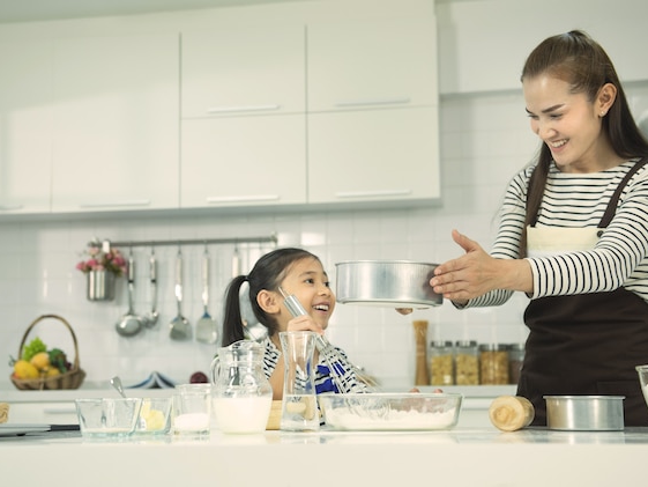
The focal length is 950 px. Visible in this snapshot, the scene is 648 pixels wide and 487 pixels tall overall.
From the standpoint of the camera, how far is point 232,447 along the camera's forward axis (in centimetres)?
112

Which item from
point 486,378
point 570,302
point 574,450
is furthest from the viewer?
point 486,378

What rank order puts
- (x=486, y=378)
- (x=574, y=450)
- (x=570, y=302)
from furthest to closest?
(x=486, y=378)
(x=570, y=302)
(x=574, y=450)

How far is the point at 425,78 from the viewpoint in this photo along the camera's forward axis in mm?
3700

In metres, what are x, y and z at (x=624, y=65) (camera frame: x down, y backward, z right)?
(-0.71, -3.77, 1.19)

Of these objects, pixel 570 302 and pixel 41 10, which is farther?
pixel 41 10

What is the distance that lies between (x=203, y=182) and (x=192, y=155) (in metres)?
0.12

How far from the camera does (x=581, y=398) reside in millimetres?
1343

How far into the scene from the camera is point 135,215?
4073mm

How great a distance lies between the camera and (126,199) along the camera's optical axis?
3.84 meters

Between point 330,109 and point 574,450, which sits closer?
point 574,450

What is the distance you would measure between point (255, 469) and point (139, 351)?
3083 millimetres

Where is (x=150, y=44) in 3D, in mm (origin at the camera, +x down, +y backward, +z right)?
(-811, -3892, -708)

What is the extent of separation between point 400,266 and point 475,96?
2581 millimetres

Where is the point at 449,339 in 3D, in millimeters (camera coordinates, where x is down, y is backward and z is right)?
(392, -3883, 514)

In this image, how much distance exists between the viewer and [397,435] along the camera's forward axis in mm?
1253

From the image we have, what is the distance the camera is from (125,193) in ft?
12.6

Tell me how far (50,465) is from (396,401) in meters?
0.47

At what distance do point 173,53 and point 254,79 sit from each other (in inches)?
14.0

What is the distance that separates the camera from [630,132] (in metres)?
1.87

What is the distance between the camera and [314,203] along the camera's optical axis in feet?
12.2

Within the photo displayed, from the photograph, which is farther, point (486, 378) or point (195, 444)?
point (486, 378)

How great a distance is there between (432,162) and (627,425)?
6.74ft
